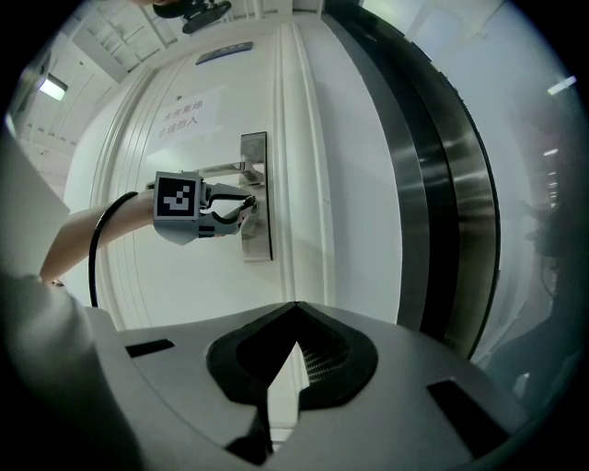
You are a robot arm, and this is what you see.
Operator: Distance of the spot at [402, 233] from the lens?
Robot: It's about 11.1 inches away.
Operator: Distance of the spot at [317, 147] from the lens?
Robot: It's about 10.0 inches away.
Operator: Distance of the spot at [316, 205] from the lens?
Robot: It's about 10.3 inches away.
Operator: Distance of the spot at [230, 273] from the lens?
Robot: It's about 12.3 inches away.
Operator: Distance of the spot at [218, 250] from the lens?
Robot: It's about 12.3 inches away.
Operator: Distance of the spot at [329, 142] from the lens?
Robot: It's about 11.0 inches away.
